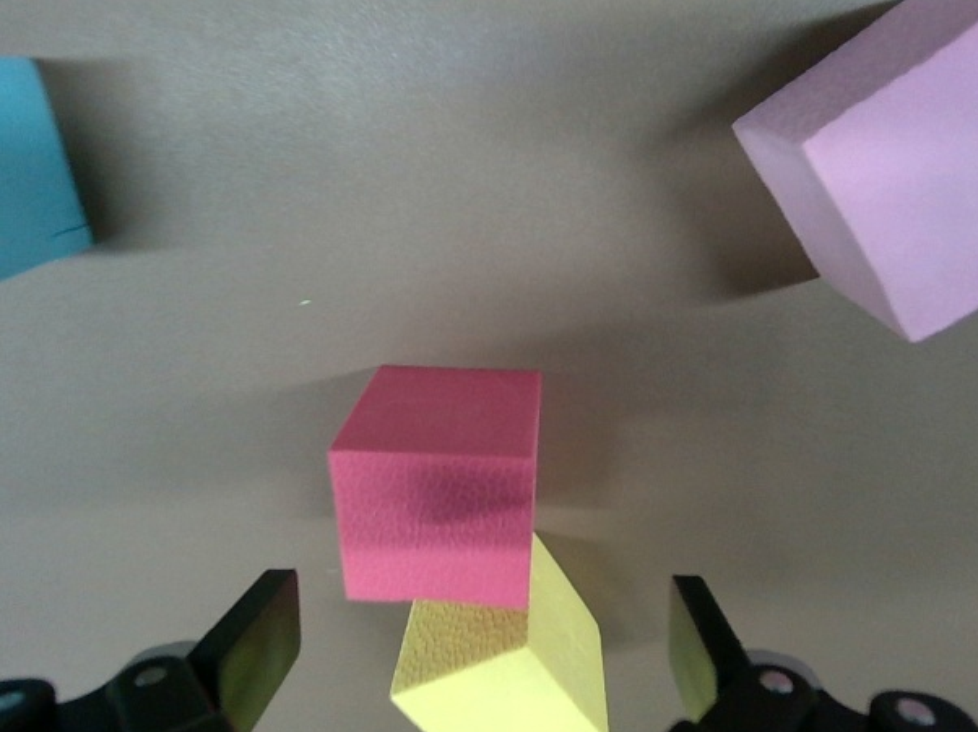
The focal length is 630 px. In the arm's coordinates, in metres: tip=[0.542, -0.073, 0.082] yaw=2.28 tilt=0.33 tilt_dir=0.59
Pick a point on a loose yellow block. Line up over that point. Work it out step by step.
Loose yellow block: at (504, 672)
Where the gripper would land: (494, 531)
Error right in the image ≈ 0.001 m
Error up in the image ≈ -0.062 m
Image right, in the arm's axes = (cos(yaw), sin(yaw)) = (cos(2.28), sin(2.28)) = (-0.651, 0.759)
Image up, in the arm's axes = (-sin(yaw), cos(yaw)) = (-0.759, -0.651)
Move = error right × image right + error up × image up = 0.001 × (-0.651, 0.759) + (-0.062) × (-0.759, -0.651) = (0.046, 0.041) m
Target = tip + move = (0.542, -0.073) + (0.046, 0.041) = (0.588, -0.032) m
Distance to move = √(0.046² + 0.041²) = 0.062 m
Lined up before moving (within 0.02 m)? 0.062 ≥ 0.02, so no
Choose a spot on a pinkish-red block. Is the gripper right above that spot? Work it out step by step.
Pinkish-red block: at (437, 482)
Where the gripper would land: (494, 531)
Error right in the image ≈ -0.016 m
Error up in the image ≈ 0.018 m
Image right, in the arm's axes = (cos(yaw), sin(yaw)) = (cos(2.28), sin(2.28)) = (-0.651, 0.759)
Image up, in the arm's axes = (-sin(yaw), cos(yaw)) = (-0.759, -0.651)
Move = error right × image right + error up × image up = -0.016 × (-0.651, 0.759) + 0.018 × (-0.759, -0.651) = (-0.003, -0.024) m
Target = tip + move = (0.542, -0.073) + (-0.003, -0.024) = (0.539, -0.097) m
Distance to move = √((-0.003)² + (-0.024)²) = 0.024 m
Lined up (within 0.02 m)? 0.024 ≥ 0.02, so no
